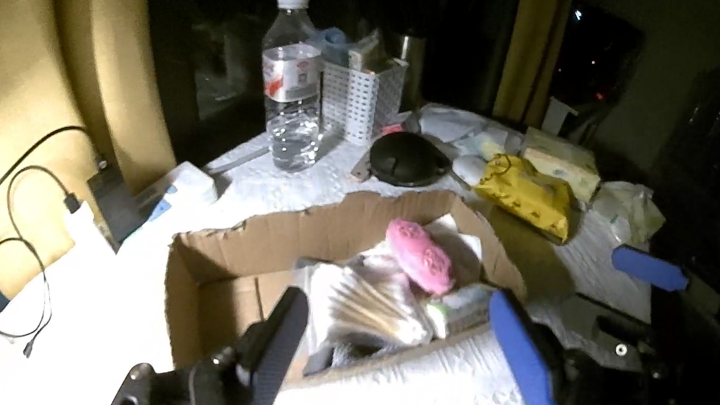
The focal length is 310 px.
Find the white perforated basket and give the pixel. <362, 98>
Locate a torn brown cardboard box and estimate the distance from the camera (m). <219, 252>, 0.232m
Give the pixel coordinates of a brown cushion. I can't see the brown cushion here.
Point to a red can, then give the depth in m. I don't see any red can in this image.
